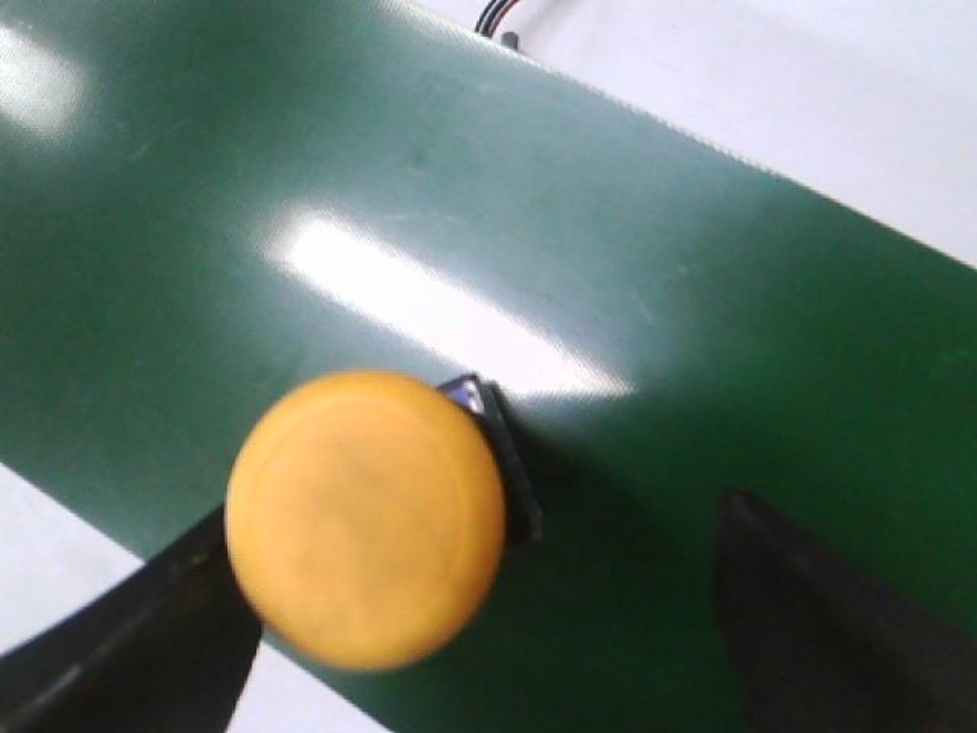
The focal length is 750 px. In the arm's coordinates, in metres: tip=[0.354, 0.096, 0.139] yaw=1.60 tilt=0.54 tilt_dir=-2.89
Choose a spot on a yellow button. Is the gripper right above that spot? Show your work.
Yellow button: at (367, 515)
Where the gripper would land: (502, 555)
Offset right in the image ≈ -0.011 m
Offset up in the image ≈ 0.008 m
Image right, in the arm's axes = (cos(yaw), sin(yaw)) = (cos(1.60), sin(1.60)) = (-0.029, 1.000)
Image up, in the arm's axes = (-sin(yaw), cos(yaw)) = (-1.000, -0.029)
Move = offset right × image right + offset up × image up = -0.011 × (-0.029, 1.000) + 0.008 × (-1.000, -0.029) = (-0.008, -0.011) m
Goal = tip + move = (0.354, 0.096) + (-0.008, -0.011) = (0.346, 0.085) m
Length of the move = √((-0.008)² + (-0.011)²) = 0.014 m
Lined up (within 0.02 m)? 0.014 < 0.02, so yes
